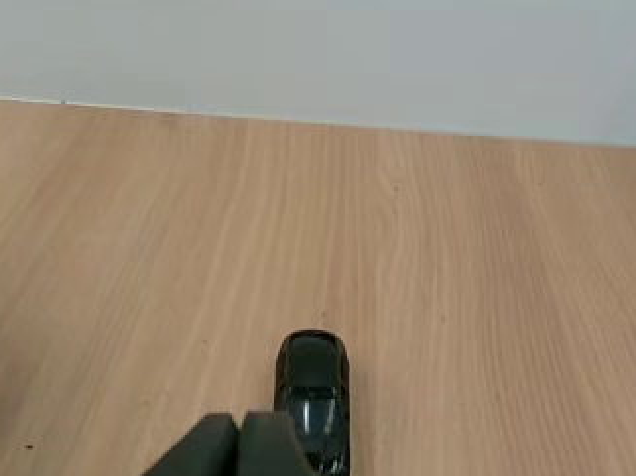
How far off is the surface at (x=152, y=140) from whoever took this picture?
45.8cm.
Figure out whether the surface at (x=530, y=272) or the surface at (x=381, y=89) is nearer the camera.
The surface at (x=530, y=272).
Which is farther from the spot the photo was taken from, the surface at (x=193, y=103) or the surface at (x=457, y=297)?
The surface at (x=193, y=103).
